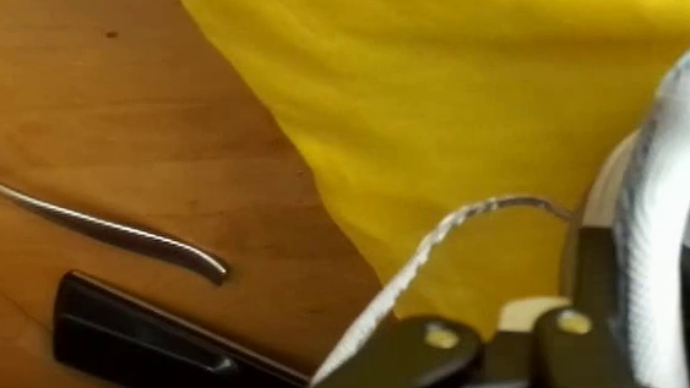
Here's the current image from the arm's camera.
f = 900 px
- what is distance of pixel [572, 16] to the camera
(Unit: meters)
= 0.225
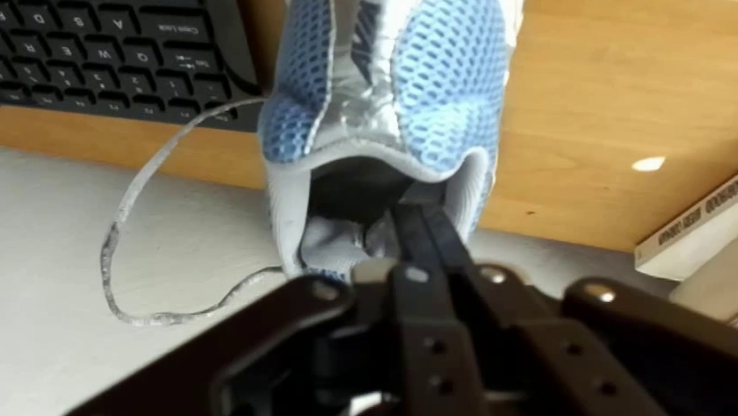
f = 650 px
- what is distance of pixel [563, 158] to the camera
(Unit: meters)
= 0.347
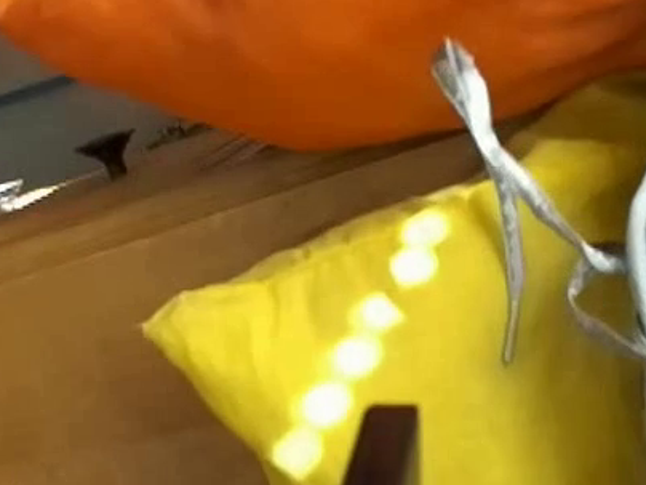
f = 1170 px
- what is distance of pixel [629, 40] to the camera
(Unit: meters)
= 0.358
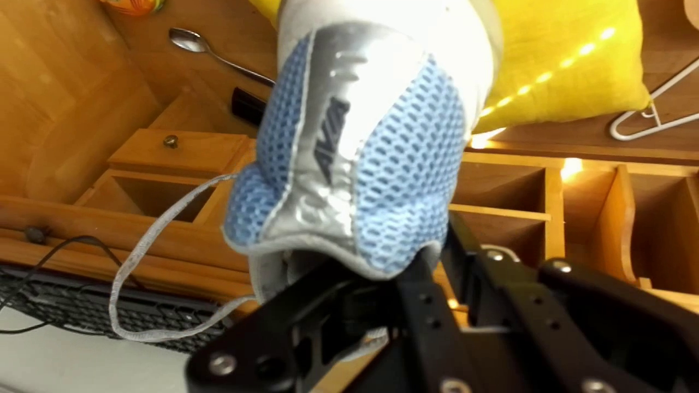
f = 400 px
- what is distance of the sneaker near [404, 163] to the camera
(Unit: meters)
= 0.107
